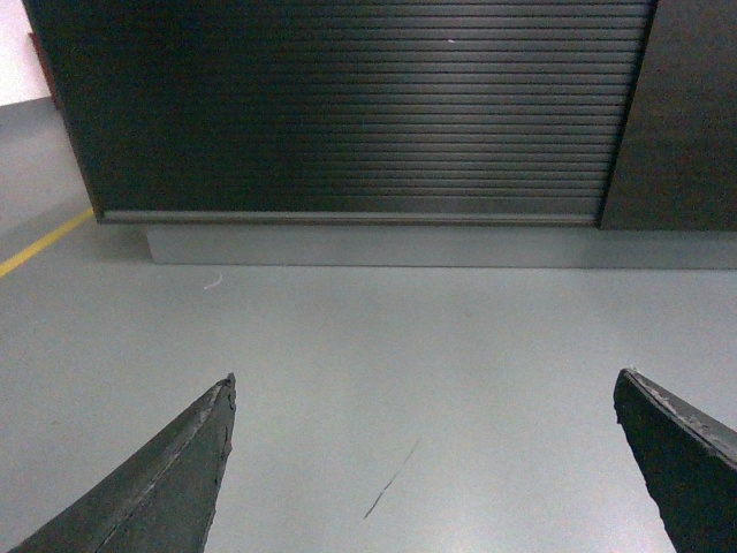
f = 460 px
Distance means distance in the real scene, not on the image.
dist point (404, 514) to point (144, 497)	70.3 centimeters
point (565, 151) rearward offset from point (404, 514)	43.8 centimeters
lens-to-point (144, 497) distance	6.8 centimeters
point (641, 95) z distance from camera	104.7 centimeters
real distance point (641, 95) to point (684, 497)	121.2 centimeters
